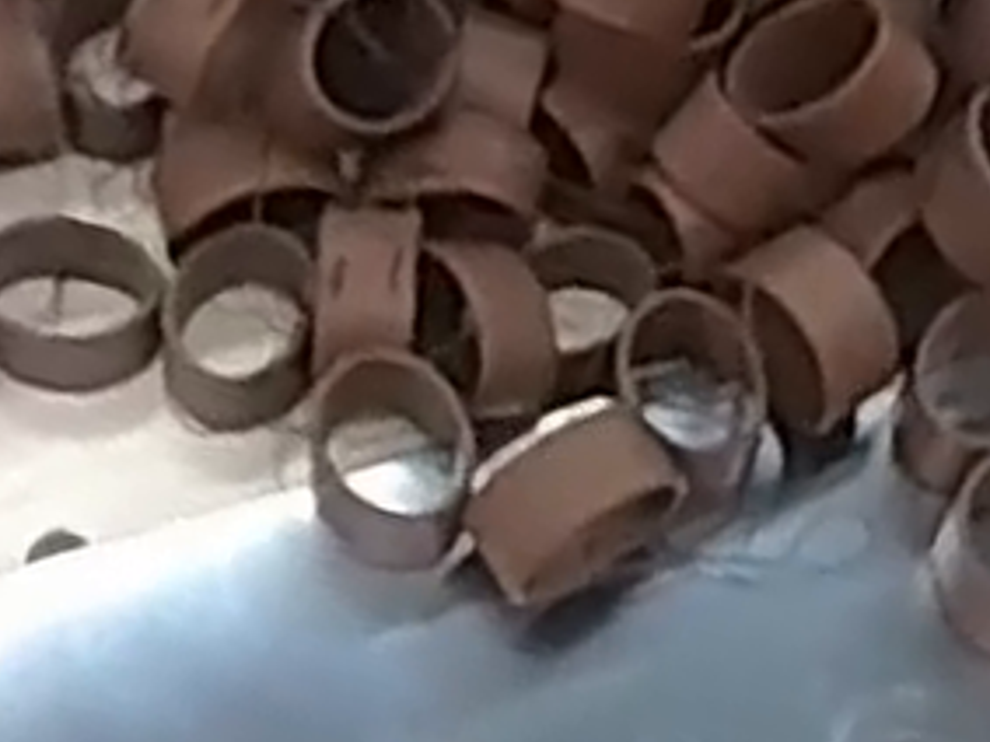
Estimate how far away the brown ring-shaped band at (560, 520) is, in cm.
43.7
